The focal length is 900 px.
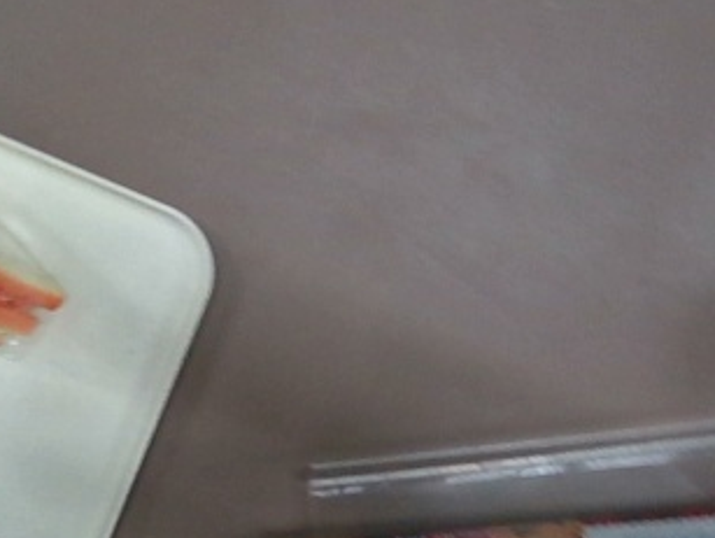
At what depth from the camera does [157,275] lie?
452 millimetres

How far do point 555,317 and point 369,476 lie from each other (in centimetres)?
12.5

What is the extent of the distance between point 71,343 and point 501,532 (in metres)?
0.24

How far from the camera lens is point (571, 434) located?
460 mm

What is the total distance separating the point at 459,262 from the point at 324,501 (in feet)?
0.47

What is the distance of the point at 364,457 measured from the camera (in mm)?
460

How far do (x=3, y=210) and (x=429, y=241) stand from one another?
21.7cm

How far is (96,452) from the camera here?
456mm

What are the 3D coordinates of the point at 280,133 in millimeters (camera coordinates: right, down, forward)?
(-39, -67, 454)

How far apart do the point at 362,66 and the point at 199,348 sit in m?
0.16

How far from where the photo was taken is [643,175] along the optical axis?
0.46m

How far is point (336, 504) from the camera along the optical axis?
459 mm

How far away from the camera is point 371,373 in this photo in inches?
18.07

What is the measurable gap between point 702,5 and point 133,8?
0.917ft

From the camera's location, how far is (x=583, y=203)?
1.497 feet

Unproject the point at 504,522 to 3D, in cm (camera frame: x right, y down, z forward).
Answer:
(7.5, 13.1, 45.7)

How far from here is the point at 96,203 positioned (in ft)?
1.48

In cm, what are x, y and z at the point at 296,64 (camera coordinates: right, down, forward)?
(-3.1, -10.1, 45.3)
